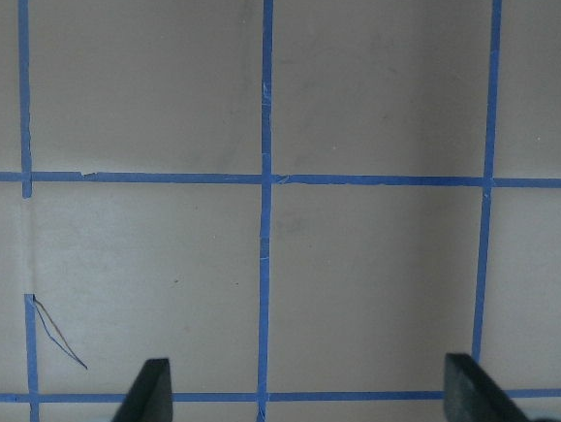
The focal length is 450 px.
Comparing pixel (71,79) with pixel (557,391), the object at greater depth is pixel (557,391).
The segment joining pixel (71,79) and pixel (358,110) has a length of 29.4cm.
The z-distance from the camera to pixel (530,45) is 47.5cm.
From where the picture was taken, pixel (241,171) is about 47.0cm away.
